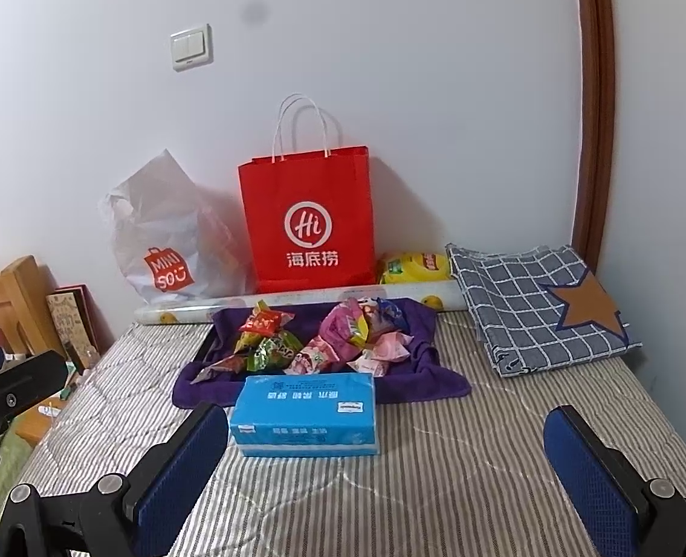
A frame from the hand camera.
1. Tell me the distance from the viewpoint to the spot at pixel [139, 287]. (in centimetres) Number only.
68.7
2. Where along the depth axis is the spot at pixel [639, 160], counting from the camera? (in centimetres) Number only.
48.5
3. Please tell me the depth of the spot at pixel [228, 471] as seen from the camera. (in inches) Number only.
14.1
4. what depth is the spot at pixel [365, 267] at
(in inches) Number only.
26.3
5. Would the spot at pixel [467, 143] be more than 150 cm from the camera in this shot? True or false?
False.
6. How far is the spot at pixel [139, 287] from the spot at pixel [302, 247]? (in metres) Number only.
0.355
